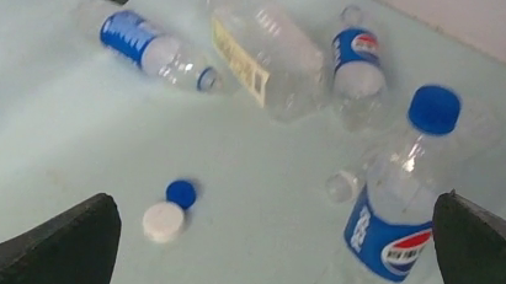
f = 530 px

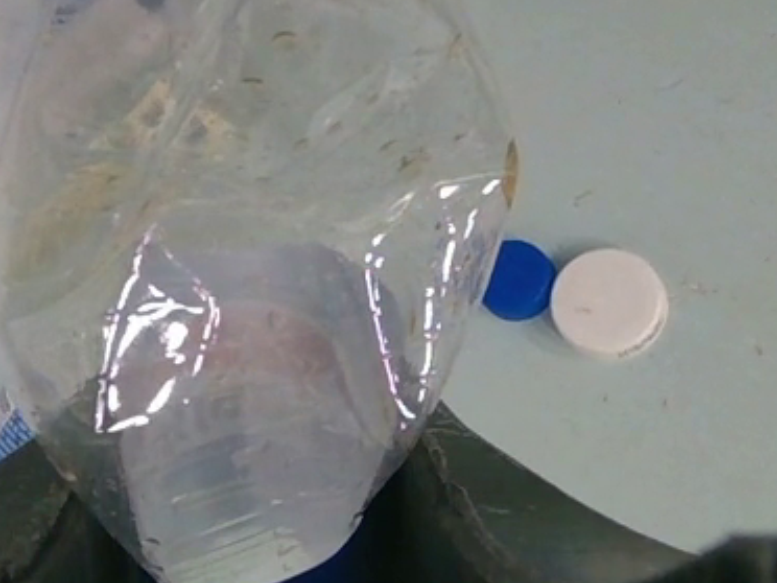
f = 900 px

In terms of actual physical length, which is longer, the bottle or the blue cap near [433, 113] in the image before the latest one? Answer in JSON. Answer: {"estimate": "bottle"}
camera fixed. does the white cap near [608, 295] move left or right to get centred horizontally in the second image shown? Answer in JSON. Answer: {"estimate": "left"}
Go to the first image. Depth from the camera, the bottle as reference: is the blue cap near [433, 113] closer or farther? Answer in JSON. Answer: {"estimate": "closer"}
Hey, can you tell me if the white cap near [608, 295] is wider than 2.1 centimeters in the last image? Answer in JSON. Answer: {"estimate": true}
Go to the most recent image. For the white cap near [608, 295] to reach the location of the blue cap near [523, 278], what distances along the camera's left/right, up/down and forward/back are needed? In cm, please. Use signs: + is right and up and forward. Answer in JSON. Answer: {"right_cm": -2.6, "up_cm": 0.6, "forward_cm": 1.9}
